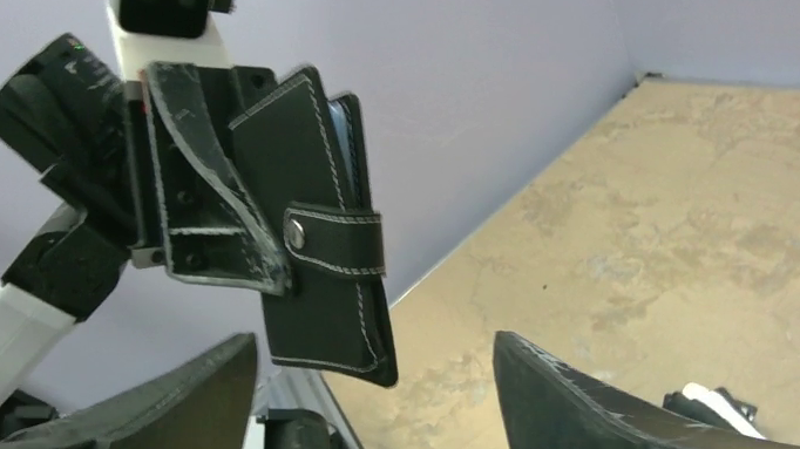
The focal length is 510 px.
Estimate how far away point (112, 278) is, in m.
0.338
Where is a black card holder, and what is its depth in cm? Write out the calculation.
Position in the image: (299, 147)
Opposite edges: (287, 77), (341, 372)
Span in the image = √((341 - 287)² + (372 - 77)²) = 300 px
Actual span ≈ 10.3 cm
Distance = focal length · actual span / span in the image = 510 · 10.3 / 300 = 17.5 cm
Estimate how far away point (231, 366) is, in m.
0.122
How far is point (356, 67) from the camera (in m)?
0.693
